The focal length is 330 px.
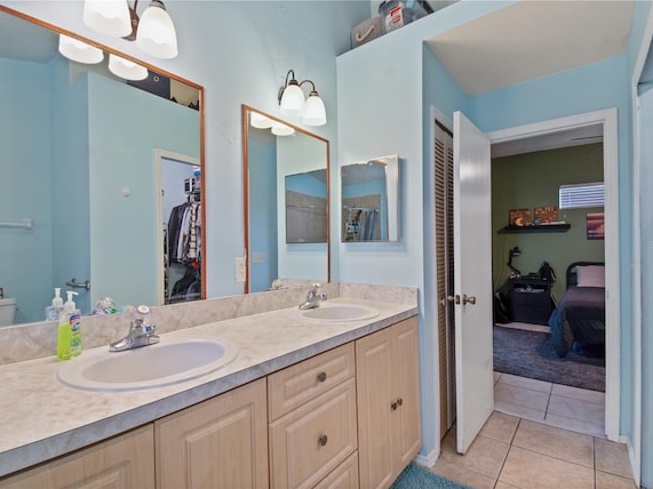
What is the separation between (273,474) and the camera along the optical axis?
1.01 m

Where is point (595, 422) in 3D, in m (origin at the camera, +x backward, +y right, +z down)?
(-2.22, 1.79, 1.19)

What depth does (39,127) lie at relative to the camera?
1035 millimetres

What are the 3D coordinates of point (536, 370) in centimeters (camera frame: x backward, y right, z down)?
(-313, 198, 119)

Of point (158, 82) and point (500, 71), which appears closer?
point (158, 82)

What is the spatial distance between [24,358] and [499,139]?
112 inches

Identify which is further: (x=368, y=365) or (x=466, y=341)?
(x=466, y=341)

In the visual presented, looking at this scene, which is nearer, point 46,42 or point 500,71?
point 46,42

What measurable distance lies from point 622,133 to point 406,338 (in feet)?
6.01

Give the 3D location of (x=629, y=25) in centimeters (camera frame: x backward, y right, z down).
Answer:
(-174, 158, -115)

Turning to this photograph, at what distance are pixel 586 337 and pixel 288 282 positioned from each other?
3.25m

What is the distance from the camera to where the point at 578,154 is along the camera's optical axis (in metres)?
4.98

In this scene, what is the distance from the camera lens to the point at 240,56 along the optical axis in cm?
165

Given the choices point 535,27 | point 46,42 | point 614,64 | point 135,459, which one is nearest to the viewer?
point 135,459

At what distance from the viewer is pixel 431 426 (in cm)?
188

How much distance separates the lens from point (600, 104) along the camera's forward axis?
2.10 metres

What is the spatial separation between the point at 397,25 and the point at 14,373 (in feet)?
7.64

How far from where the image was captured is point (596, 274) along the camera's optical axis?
4.57 m

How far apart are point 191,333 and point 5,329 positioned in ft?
1.76

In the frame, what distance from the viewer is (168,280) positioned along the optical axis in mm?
1353

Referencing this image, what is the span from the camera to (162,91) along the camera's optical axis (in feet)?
4.40

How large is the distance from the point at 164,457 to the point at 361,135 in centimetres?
188

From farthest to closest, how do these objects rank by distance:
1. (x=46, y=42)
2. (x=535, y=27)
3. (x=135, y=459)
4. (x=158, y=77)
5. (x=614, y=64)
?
1. (x=614, y=64)
2. (x=535, y=27)
3. (x=158, y=77)
4. (x=46, y=42)
5. (x=135, y=459)
